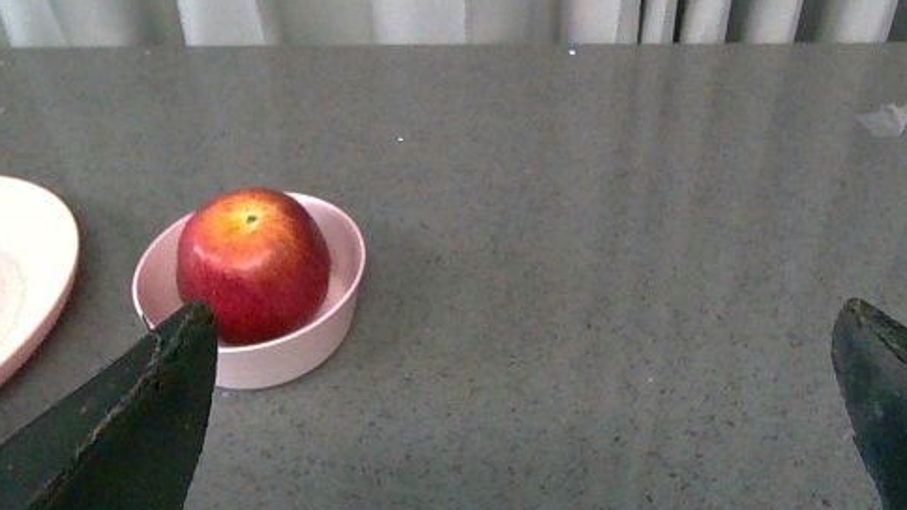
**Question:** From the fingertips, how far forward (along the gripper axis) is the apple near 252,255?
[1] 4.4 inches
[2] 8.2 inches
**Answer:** 2

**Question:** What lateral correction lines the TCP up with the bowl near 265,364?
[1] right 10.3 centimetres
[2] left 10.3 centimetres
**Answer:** 2

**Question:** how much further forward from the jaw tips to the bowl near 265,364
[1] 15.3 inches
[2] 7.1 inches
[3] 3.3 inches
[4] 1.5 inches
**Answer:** 2

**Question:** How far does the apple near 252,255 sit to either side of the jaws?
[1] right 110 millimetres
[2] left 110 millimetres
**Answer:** 2

